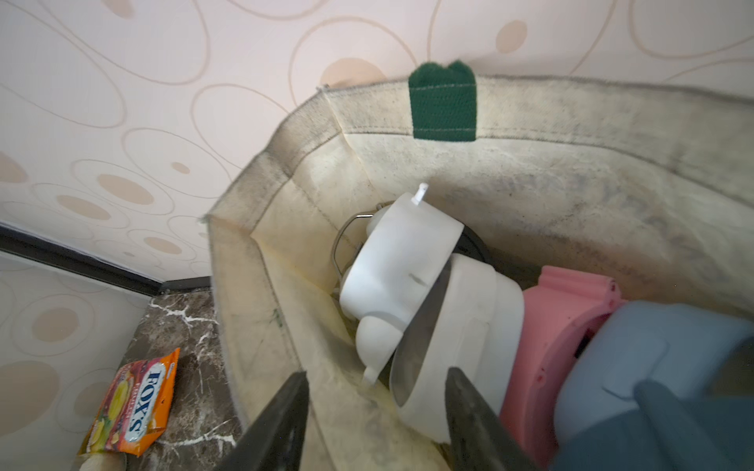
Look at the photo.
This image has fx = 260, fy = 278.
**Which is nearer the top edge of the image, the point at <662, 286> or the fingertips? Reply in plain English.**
The point at <662, 286> is nearer the top of the image than the fingertips.

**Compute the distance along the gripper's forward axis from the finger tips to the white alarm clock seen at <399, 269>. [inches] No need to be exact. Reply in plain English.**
Still 2 in.

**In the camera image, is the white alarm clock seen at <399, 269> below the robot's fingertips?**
No.

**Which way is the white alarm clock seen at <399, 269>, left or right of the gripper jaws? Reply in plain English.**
That's right.

